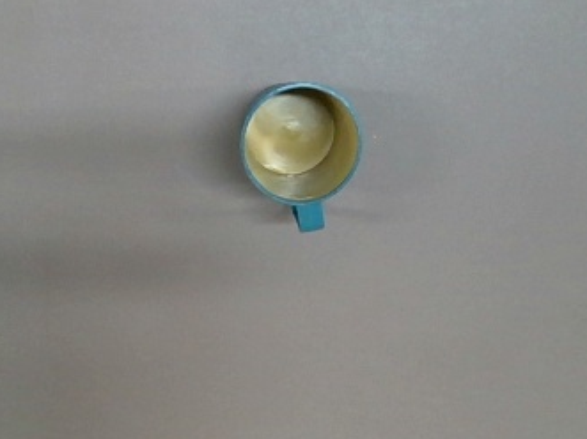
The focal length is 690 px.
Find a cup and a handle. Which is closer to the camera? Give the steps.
Cup: pixel (302, 144), depth ≈ 55.5 cm
Handle: pixel (309, 215), depth ≈ 50.1 cm
Comparison: 50.1 < 55.5
Closer to the camera: handle
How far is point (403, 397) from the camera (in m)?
0.610
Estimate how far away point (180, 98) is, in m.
0.545
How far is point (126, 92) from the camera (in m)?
0.543
